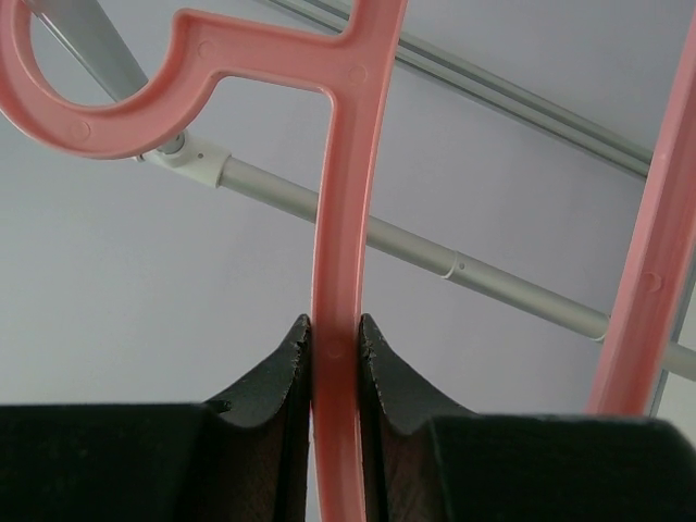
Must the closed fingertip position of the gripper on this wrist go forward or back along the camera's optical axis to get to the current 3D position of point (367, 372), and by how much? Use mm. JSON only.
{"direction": "back", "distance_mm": 50}

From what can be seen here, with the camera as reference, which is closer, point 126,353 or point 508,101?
point 126,353

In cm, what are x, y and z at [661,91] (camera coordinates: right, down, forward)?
(36.2, -19.9, 48.6)

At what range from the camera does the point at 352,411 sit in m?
0.125

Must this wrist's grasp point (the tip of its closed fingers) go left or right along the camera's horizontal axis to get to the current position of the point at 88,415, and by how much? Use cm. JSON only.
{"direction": "left", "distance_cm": 1.7}

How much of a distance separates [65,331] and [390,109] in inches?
19.57

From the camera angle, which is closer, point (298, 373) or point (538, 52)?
point (298, 373)

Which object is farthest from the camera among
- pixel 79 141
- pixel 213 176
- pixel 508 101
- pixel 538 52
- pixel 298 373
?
pixel 508 101

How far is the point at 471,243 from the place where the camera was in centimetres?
58.4

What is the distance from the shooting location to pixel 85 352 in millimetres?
511

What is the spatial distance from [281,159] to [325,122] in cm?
7.7

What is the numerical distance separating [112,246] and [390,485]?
1.806 feet

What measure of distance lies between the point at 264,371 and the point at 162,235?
489 mm

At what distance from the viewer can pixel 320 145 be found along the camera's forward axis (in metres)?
0.559

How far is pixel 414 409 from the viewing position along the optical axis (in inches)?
2.82

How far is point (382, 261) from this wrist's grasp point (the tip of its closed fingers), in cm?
42.1

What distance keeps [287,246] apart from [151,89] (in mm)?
427

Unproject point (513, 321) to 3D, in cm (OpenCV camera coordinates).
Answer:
(23.0, 7.9, 59.0)

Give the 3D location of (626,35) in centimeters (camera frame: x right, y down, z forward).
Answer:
(28.5, -23.4, 43.0)

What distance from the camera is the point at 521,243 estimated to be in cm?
59.4

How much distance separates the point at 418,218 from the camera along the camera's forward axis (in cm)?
57.4

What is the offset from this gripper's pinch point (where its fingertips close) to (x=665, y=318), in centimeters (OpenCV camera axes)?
(11.9, -0.1, 0.4)

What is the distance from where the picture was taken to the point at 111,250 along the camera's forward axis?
1.708ft

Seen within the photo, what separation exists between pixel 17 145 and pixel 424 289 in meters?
0.538

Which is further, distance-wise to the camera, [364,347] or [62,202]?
[62,202]

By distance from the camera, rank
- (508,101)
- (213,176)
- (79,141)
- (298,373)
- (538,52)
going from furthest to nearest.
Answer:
(508,101) > (538,52) > (213,176) > (79,141) > (298,373)

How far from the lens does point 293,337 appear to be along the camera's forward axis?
11.7cm
